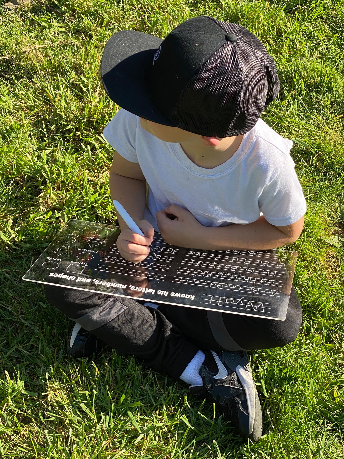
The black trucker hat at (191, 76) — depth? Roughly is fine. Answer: 85 centimetres
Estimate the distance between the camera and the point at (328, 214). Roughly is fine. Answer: 140 centimetres
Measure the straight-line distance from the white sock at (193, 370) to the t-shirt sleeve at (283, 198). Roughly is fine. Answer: 34 centimetres
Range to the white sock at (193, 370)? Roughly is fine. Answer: 113 centimetres
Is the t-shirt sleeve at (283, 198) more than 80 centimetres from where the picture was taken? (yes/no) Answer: yes
